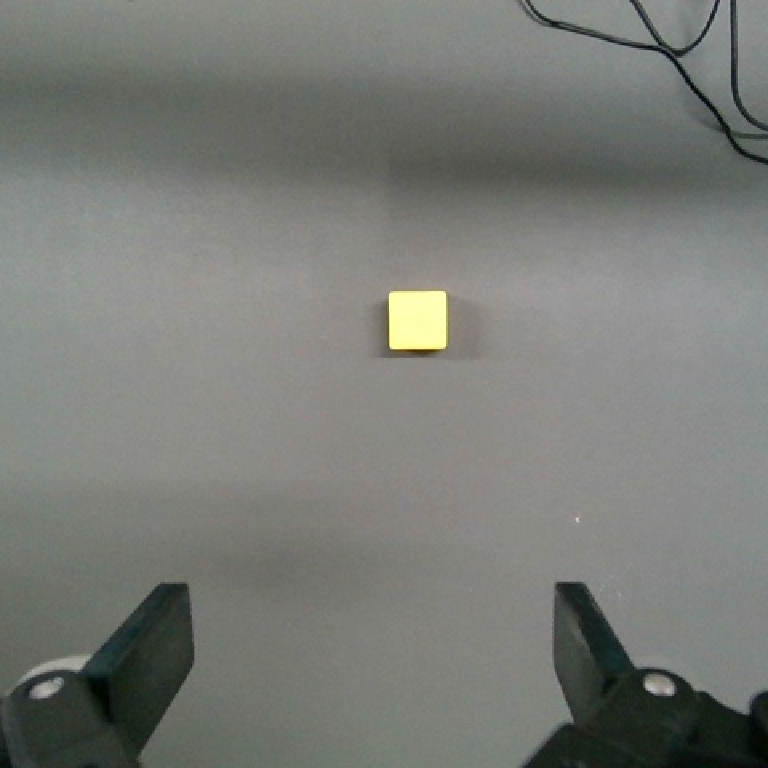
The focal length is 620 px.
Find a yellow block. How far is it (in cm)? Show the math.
Location: (416, 312)
Edge pixels: (389, 321), (447, 321)
Span in pixels = 447 - 389 = 58 px
True span: about 5.0 cm
Distance = focal length * true span / span in pixels = 620 * 5.0 / 58 = 53.4 cm
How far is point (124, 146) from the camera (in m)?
0.593
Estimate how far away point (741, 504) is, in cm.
58.9
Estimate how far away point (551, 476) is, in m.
0.597
